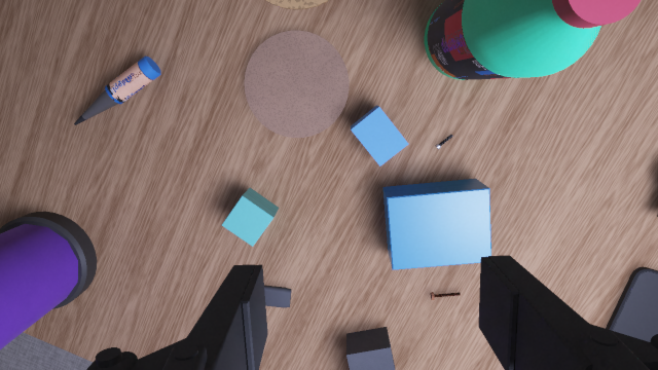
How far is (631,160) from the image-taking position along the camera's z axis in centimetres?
39.0

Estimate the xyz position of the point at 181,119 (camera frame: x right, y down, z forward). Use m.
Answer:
(-0.129, -0.057, 0.395)

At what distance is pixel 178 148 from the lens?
40.1 centimetres

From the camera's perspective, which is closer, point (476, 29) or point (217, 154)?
point (476, 29)

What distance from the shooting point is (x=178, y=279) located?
428 millimetres

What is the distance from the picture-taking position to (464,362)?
0.437 m

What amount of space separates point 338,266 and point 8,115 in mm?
322

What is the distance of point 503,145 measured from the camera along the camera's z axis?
1.282ft

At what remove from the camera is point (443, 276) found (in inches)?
16.48

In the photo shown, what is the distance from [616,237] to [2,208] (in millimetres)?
559

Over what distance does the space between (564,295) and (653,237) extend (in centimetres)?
9.1

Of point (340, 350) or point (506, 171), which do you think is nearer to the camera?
point (506, 171)

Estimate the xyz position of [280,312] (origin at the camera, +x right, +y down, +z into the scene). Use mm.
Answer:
(-47, 122, 432)

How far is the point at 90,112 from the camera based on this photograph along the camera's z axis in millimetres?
383

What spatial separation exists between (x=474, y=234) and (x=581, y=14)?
0.221 metres

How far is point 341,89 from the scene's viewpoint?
1.250ft

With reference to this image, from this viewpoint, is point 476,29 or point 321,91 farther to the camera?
point 321,91
